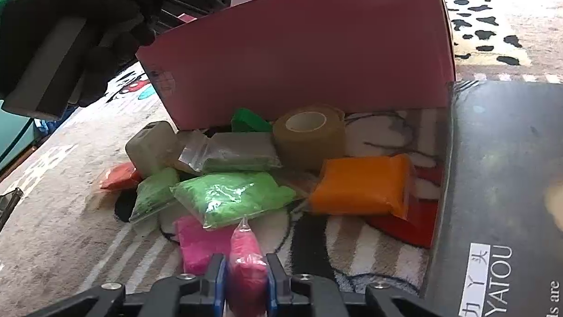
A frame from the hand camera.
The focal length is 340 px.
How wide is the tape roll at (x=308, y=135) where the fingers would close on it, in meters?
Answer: 0.046 meters, roughly.
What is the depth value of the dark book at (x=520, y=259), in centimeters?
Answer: 9.3 centimeters or so.
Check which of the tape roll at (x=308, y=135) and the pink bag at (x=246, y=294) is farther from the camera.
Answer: I'd go with the tape roll.
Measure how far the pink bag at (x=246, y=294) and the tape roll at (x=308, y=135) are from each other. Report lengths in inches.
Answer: Just about 5.1 inches.
